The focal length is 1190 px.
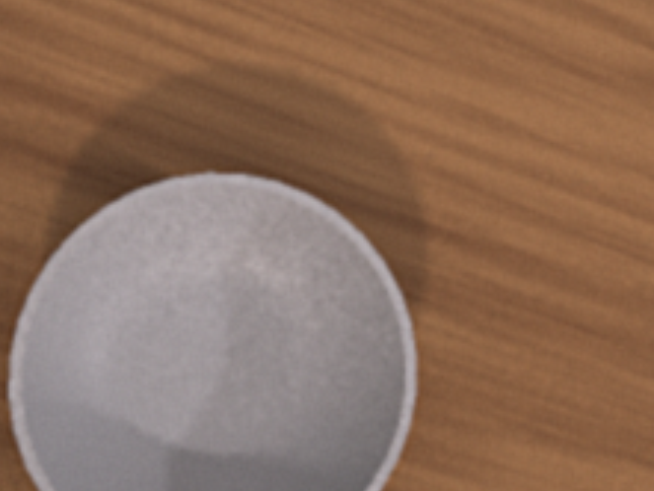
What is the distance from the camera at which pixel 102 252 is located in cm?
32.4

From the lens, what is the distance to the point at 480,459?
361mm

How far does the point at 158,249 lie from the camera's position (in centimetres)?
33.5

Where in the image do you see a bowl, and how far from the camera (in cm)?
(211, 377), 34.3 cm

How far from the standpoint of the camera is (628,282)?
0.370 m
